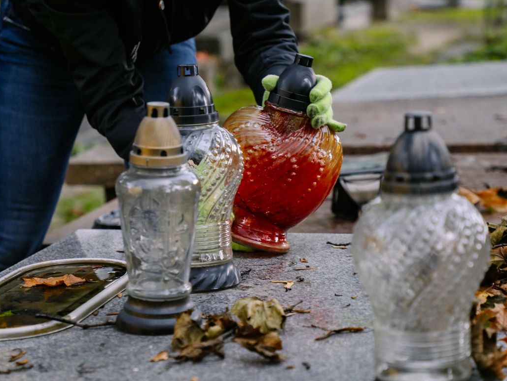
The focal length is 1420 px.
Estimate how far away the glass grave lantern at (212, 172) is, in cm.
179.1
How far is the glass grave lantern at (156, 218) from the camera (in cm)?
160.9
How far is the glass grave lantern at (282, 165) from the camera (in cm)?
188.5
